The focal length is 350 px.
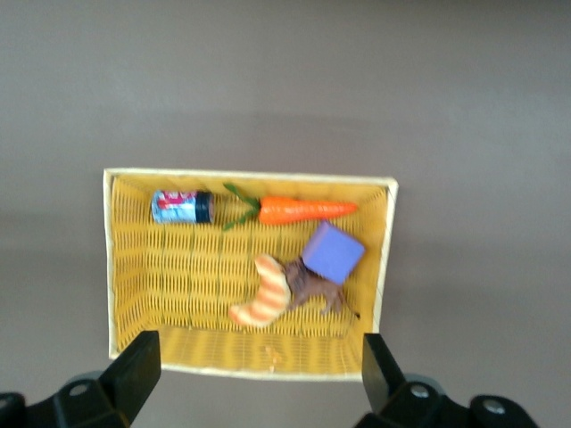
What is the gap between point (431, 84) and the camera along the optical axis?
19.42 inches

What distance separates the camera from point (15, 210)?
1.747 ft

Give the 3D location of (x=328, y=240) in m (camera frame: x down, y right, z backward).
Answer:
(0.034, 0.056, -0.471)

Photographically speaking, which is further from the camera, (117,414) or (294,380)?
(294,380)

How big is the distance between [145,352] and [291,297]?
39.8 centimetres

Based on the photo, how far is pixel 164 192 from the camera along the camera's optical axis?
0.477 metres

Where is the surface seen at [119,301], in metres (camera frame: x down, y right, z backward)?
(0.126, -0.246, -0.501)

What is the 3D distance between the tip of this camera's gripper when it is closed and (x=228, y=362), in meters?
0.389

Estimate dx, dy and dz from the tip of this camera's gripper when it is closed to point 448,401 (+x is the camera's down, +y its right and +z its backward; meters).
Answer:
(-0.002, 0.060, 0.059)

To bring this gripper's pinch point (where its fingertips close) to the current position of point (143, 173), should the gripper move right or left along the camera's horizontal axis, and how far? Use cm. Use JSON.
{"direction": "left", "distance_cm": 17.9}

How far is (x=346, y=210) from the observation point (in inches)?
19.71

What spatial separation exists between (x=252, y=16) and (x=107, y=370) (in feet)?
1.634

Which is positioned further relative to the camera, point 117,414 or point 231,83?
point 231,83

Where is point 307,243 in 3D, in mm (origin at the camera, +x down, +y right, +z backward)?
(43, 29, -519)

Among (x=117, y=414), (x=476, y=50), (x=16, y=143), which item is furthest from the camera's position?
(x=16, y=143)

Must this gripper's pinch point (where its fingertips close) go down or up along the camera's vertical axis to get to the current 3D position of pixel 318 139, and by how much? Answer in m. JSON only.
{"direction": "up", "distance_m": 0.171}

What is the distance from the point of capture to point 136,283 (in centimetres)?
52.6

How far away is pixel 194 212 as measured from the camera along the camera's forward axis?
1.544 feet

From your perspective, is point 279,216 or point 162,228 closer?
point 279,216

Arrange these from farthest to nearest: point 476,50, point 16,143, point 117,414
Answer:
1. point 16,143
2. point 476,50
3. point 117,414

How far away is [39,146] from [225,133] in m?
0.284

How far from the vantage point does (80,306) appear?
0.554 metres

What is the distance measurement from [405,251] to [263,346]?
10.41 inches

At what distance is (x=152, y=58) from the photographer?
49.6 centimetres

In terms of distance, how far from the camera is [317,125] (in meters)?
0.505

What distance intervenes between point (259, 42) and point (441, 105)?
27.7 centimetres

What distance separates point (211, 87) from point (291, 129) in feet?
0.431
